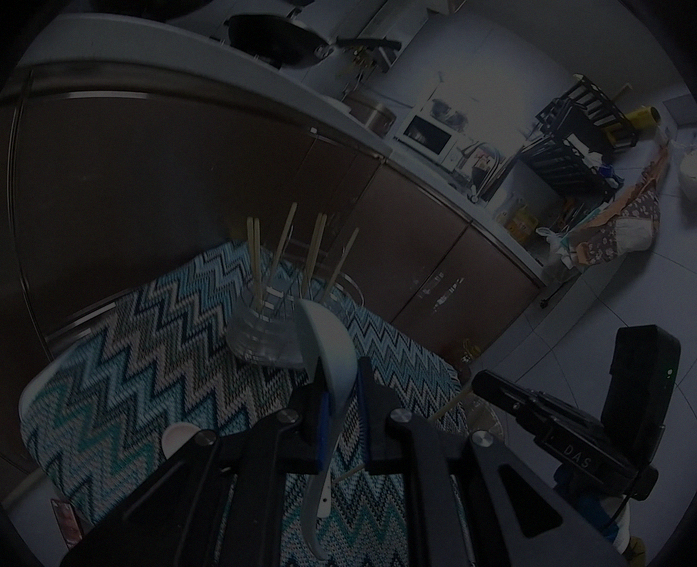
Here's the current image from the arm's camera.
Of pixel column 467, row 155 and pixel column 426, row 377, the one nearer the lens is pixel column 426, row 377.
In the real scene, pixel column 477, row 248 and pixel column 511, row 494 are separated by 1134 mm, point to point.
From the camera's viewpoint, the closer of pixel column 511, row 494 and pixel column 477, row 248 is pixel column 511, row 494.
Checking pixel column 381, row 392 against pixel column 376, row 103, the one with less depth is pixel column 381, row 392.
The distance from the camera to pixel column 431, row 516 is 41 mm.
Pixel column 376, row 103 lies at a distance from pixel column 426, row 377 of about 1365 mm.
